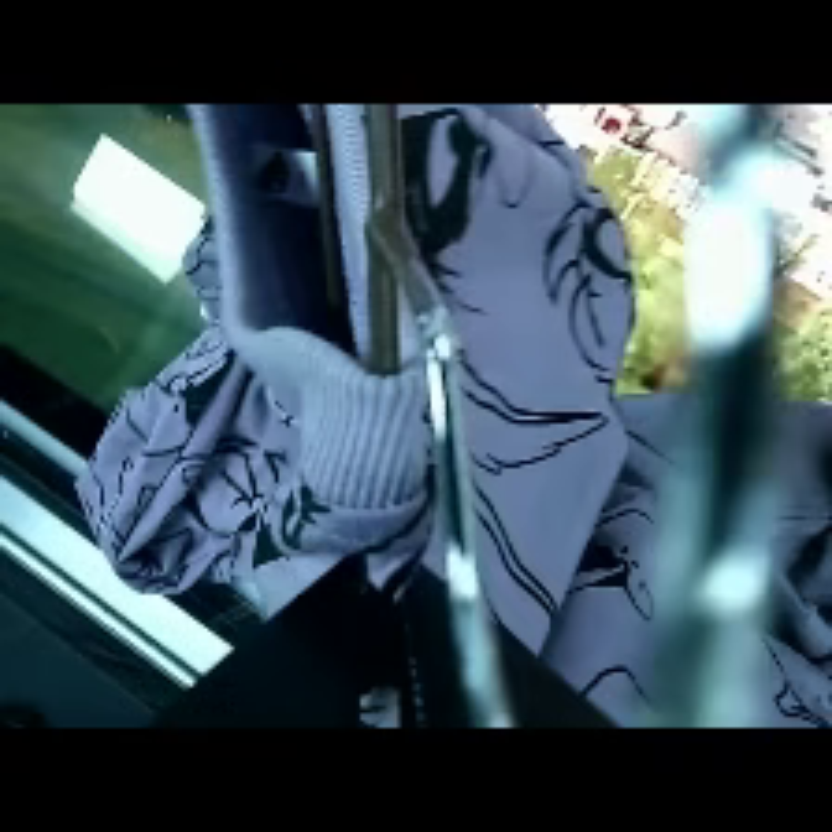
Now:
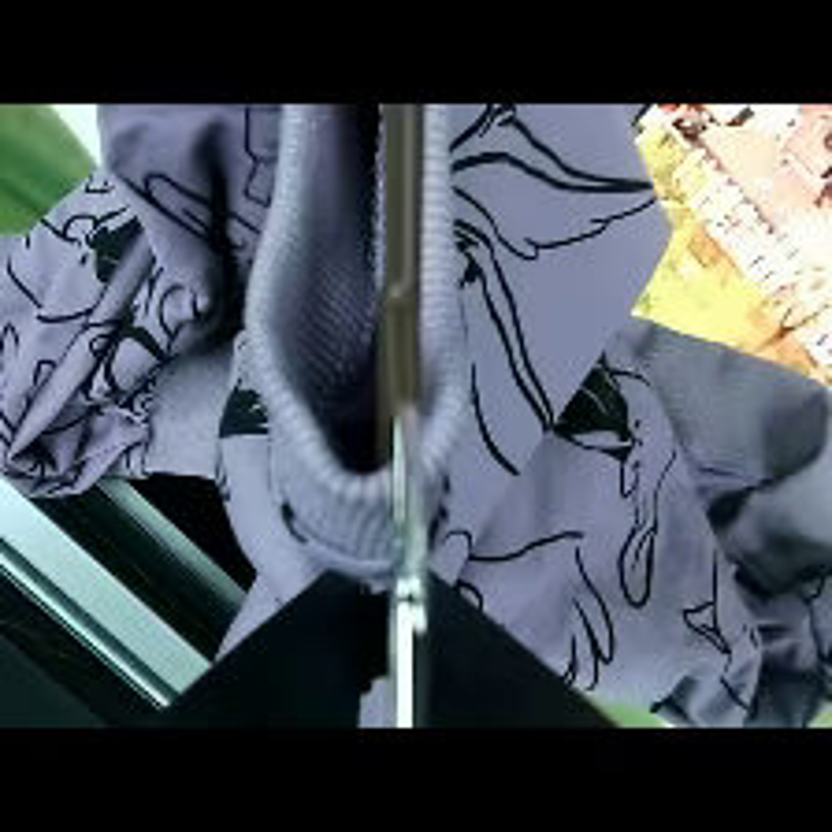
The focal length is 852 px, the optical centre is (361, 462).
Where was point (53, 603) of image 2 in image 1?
hidden
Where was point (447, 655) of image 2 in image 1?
on the gripper
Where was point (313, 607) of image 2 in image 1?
on the gripper
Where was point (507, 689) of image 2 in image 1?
on the gripper
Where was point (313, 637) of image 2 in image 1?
on the gripper
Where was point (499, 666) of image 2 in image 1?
on the gripper
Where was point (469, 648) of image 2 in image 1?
on the gripper
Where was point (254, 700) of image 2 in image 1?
on the gripper
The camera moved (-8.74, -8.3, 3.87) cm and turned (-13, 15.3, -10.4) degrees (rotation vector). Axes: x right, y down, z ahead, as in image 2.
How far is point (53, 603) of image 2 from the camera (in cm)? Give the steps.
In image 1: hidden, so can't triangulate
Estimated depth ≈ 46.9 cm
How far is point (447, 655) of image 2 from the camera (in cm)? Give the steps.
In image 1: it moves with the camera, so can't triangulate
Estimated depth ≈ 14.7 cm
